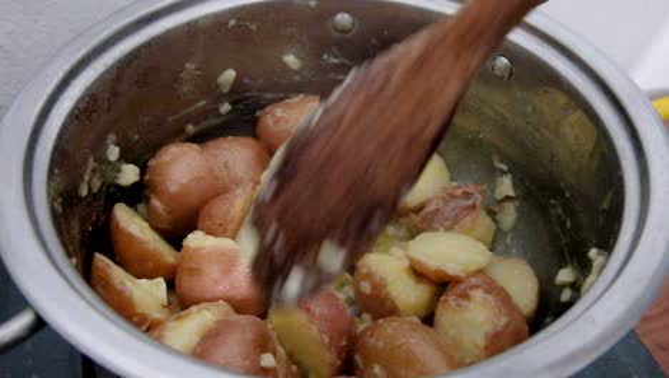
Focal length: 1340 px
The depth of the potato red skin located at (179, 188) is 0.628 m.
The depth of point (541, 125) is 0.640 m.
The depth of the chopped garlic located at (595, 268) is 0.583 m.
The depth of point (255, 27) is 0.649 m.
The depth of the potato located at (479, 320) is 0.577 m.
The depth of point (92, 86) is 0.586 m.
